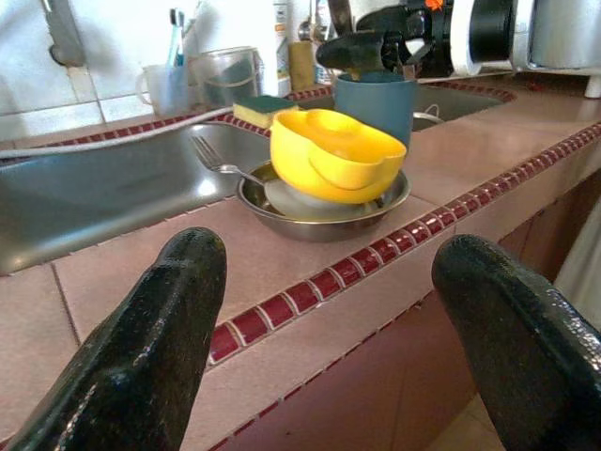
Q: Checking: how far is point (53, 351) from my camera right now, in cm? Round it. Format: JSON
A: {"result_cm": 21}
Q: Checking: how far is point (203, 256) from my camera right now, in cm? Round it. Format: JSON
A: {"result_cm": 9}
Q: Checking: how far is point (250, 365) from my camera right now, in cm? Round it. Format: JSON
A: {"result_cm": 23}
